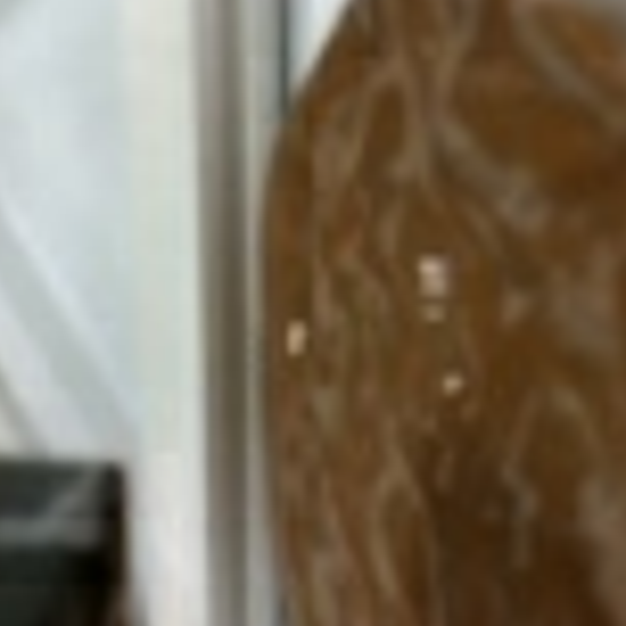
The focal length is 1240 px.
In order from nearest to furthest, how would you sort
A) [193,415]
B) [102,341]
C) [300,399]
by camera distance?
[300,399], [193,415], [102,341]

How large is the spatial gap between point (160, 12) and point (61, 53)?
0.036 meters

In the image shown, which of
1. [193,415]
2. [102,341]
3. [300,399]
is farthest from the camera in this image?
[102,341]

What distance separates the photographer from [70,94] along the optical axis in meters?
0.124

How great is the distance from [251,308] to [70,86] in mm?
37

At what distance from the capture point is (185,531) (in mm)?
106

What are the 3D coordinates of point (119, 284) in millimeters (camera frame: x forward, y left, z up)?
(124, 19, 3)

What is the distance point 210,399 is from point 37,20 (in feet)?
0.154

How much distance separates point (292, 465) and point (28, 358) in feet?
0.196

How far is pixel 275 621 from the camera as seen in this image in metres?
0.112

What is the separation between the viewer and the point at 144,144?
9.6cm

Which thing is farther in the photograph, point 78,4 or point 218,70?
point 78,4

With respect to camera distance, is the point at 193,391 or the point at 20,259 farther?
the point at 20,259

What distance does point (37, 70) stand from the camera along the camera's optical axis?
128mm

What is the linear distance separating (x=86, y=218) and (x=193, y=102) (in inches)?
1.55

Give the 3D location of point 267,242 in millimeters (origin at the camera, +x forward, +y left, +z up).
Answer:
(88, 3, 5)

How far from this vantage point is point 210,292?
9.6cm

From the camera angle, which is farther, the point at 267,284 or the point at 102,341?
the point at 102,341

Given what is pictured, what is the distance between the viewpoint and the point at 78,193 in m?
0.127

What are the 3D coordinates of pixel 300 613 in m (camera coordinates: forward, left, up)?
(0.085, 0.001, -0.021)

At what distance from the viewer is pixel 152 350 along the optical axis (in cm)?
10.2

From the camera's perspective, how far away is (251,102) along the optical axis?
0.092 meters
